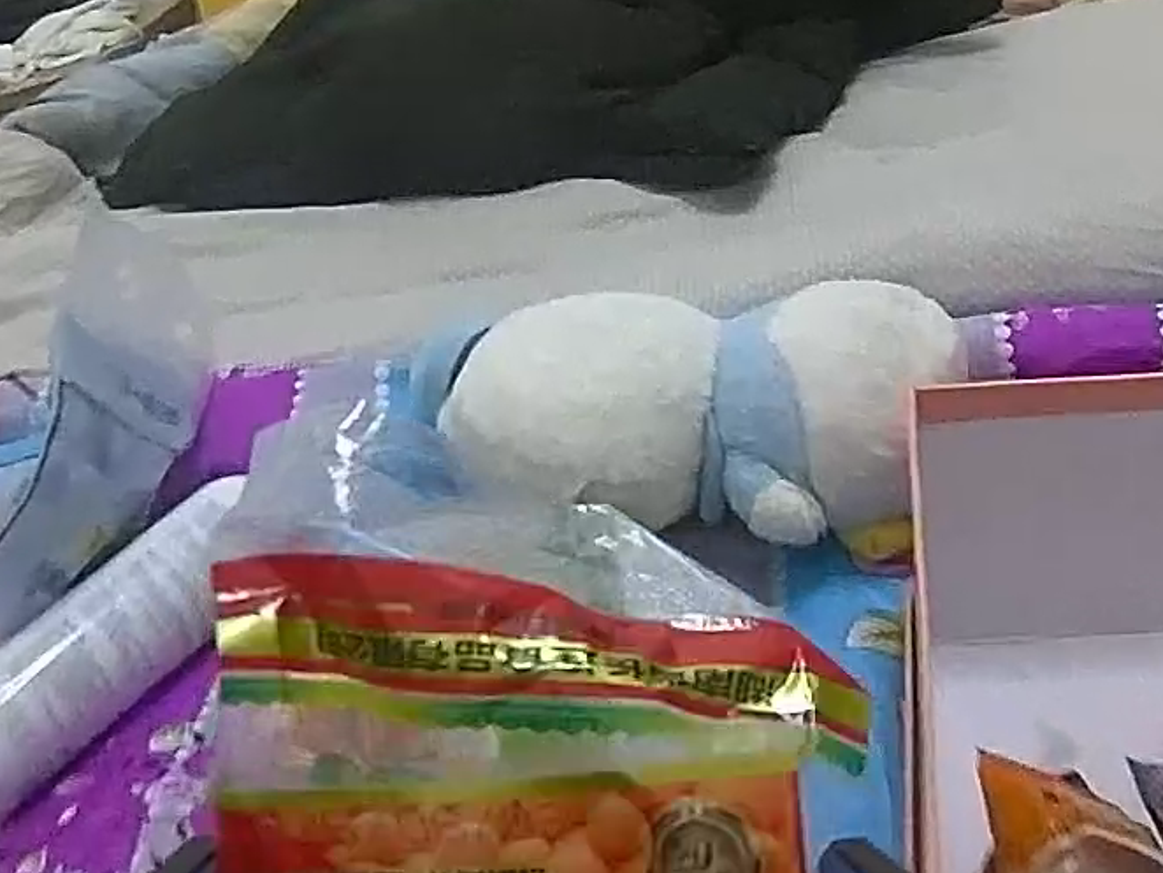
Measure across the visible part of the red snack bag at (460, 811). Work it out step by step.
Actual size ≈ 5.7 cm
Edge pixels: (218, 811), (798, 811)
Size in the image = 798 − 218 = 580 px
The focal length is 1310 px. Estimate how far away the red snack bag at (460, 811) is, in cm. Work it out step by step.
Depth = focal length × actual size / size in the image = 1310 × 5.7 / 580 = 12.9 cm
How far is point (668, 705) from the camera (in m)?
0.129
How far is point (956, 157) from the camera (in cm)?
74.9
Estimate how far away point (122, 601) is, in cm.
55.8
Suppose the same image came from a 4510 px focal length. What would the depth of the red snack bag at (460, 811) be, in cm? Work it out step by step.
Depth = focal length × actual size / size in the image = 4510 × 5.7 / 580 = 44.3 cm
